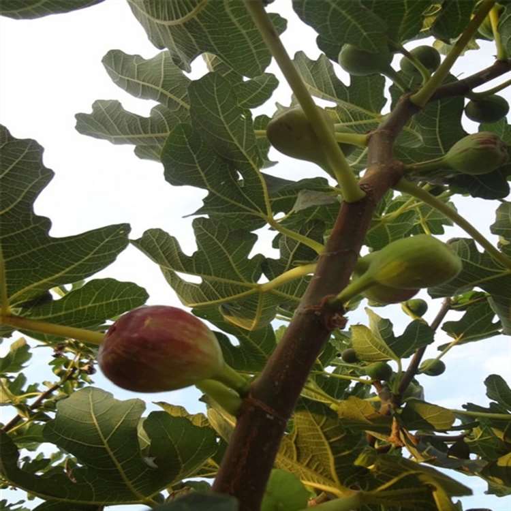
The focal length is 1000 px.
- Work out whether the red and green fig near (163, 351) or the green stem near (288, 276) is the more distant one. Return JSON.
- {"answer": "green stem"}
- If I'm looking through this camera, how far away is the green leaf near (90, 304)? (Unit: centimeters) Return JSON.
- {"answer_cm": 57.2}
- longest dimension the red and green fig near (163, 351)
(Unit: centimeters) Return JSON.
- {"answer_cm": 6.6}
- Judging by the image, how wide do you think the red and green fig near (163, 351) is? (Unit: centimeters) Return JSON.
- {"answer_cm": 3.8}
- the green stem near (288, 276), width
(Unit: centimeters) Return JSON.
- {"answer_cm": 0.5}
